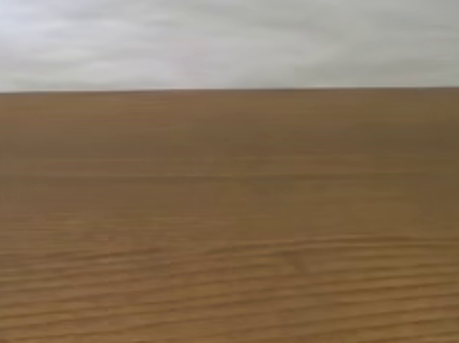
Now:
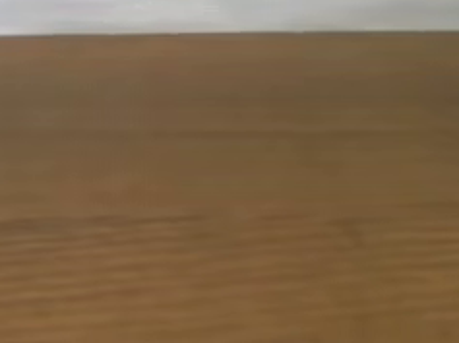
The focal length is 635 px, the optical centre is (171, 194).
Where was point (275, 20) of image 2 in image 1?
[225, 78]
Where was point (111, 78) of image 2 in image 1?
[70, 130]
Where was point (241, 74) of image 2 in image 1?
[193, 126]
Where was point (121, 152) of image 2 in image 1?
[78, 195]
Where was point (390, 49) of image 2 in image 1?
[331, 103]
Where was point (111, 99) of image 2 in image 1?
[70, 149]
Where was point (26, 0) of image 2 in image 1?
out of view
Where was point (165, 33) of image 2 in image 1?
[122, 91]
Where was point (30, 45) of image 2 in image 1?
out of view
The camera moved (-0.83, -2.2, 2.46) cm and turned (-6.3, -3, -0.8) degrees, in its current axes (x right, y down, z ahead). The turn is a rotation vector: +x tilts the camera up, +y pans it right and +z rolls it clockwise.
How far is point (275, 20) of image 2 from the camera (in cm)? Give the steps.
Match in image 1: (225, 78)
Lens distortion: small
With the camera's turn undone = (225, 78) rotated by (6.3, 3, 0.8) degrees = (263, 4)
Disparity in y = 4 - 20 = -16 px
Pixels from centre = 4 - 194 = -190 px
Depth = (focal length * move down - pixels from centre * move ahead) / disparity = (635 * (-2.2) - (-190) * 2.46) / (-16) = (-1397 - (-467.4)) / (-16) = -929.6 / (-16) = 58.1 cm
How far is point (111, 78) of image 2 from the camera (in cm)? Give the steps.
Match in image 1: (70, 130)
Lens distortion: small
With the camera's turn undone = (70, 130) rotated by (6.3, 3, 0.8) degrees = (104, 58)
Disparity in y = 58 - 78 = -20 px
Pixels from centre = 58 - 194 = -136 px
Depth = (focal length * move down - pixels from centre * move ahead) / disparity = (635 * (-2.2) - (-136) * 2.46) / (-20) = (-1397 - (-334.56)) / (-20) = -1062.44 / (-20) = 53.1 cm
